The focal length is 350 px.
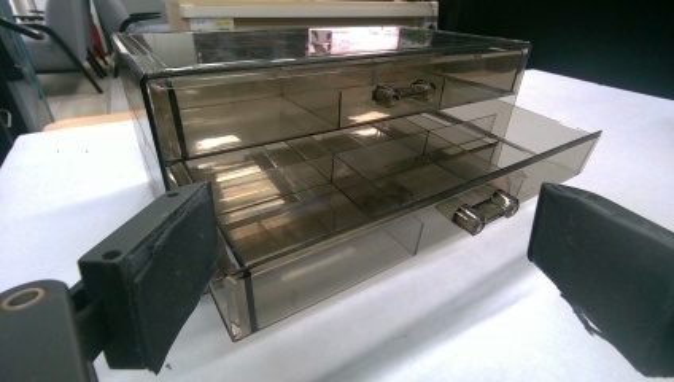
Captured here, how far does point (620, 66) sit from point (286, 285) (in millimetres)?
941

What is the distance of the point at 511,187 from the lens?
6.54 inches

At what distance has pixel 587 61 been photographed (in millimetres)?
800

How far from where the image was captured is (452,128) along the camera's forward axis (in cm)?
22.5

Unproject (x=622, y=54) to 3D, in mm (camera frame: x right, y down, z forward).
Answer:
(612, -293, 735)

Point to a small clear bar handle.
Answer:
[485,212]

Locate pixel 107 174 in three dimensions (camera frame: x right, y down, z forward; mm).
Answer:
(-181, -13, 269)

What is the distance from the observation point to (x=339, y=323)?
0.520 feet

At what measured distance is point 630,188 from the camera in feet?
0.92

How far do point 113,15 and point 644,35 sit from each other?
3.73 m

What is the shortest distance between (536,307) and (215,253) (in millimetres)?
157

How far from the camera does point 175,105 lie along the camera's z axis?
12.4 cm

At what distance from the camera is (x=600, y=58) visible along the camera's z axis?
30.44 inches

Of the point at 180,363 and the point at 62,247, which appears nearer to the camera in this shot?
the point at 180,363

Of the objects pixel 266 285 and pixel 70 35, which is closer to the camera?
pixel 266 285

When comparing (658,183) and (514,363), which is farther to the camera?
(658,183)

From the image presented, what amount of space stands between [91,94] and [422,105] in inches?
110.03

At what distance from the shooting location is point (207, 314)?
0.16 m
